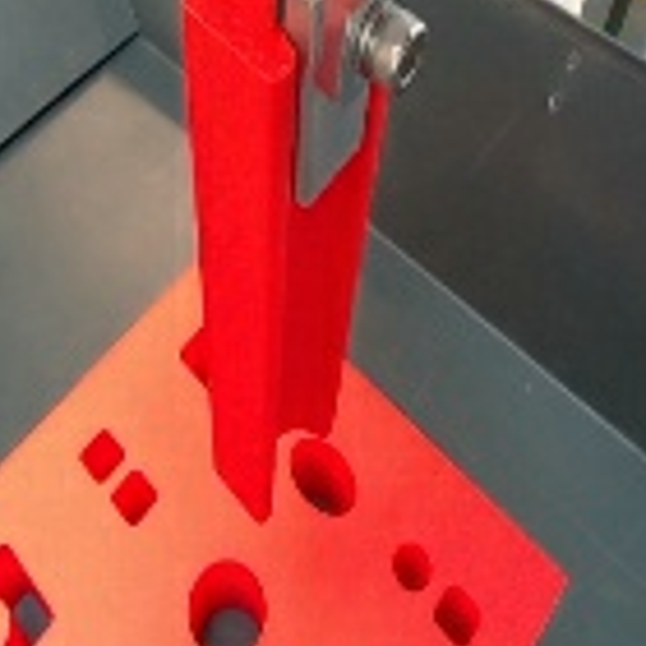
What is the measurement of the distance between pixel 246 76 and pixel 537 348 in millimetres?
372

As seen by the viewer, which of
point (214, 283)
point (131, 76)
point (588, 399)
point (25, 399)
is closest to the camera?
point (214, 283)

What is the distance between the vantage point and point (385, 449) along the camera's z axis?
1.215ft

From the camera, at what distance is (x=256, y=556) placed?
1.116ft

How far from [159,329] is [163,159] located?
156 millimetres

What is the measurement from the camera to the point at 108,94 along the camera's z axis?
0.537 metres

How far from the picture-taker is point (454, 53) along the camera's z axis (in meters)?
0.418

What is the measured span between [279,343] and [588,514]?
11.97 inches

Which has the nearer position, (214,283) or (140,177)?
(214,283)

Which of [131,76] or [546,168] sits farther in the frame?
[131,76]

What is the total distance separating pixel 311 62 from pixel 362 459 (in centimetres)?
26.2

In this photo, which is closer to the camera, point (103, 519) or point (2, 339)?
point (103, 519)

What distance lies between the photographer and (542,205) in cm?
42.2

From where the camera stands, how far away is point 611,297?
417mm

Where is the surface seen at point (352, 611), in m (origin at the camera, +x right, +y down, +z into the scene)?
(0.013, 0.097, 0.334)

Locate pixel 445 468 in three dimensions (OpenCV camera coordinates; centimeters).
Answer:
(5.9, 5.3, 36.9)

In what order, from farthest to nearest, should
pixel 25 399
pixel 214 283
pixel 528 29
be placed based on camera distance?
pixel 25 399
pixel 528 29
pixel 214 283

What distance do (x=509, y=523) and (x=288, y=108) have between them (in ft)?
0.894

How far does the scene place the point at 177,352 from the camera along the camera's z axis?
385 mm

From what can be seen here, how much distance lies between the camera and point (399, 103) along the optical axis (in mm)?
452

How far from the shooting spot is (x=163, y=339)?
0.388 meters

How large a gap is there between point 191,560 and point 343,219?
0.209 metres

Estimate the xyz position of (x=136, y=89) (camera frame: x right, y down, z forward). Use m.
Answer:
(-0.146, -0.137, 0.543)
